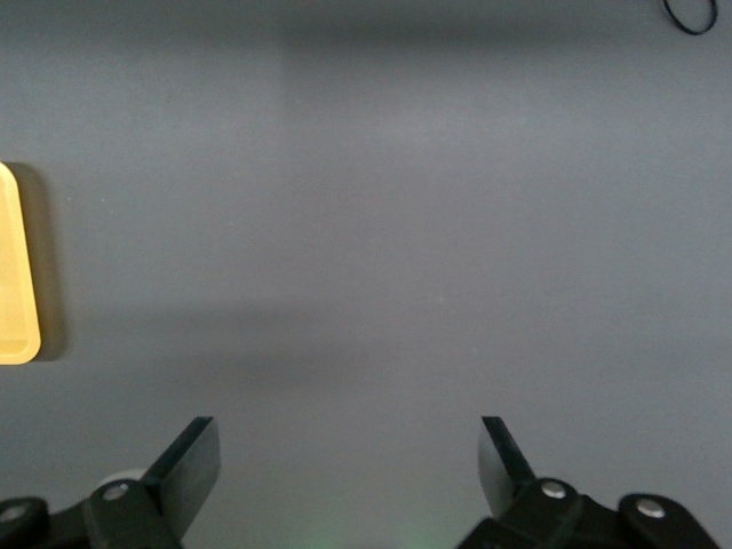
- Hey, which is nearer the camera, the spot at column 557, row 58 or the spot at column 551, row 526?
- the spot at column 551, row 526
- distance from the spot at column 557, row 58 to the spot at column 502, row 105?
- approx. 8.5 cm
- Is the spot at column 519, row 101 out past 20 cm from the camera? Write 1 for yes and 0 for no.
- 1
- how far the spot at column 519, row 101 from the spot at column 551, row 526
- approx. 54.6 cm
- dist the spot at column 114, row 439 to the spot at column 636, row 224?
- approx. 78.0 cm
